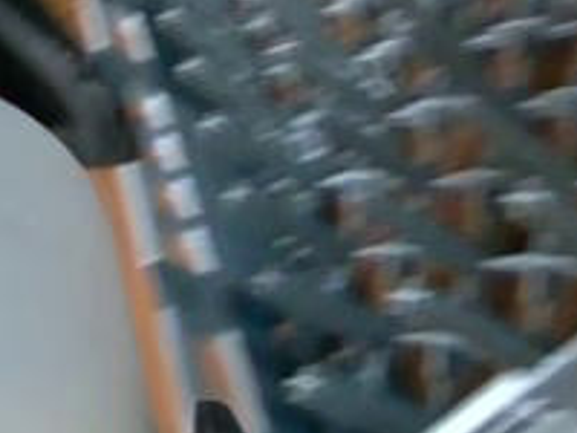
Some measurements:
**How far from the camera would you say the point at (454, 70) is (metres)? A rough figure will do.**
0.47 m.

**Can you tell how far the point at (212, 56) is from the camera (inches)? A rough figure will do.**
The point at (212, 56) sits about 23 in away.

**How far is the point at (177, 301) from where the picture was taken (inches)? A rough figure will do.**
17 in.

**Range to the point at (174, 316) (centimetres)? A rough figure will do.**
It's 42 cm away.

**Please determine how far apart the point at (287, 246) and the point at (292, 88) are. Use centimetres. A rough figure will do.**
My estimate is 11 cm.

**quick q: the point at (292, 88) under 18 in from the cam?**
no

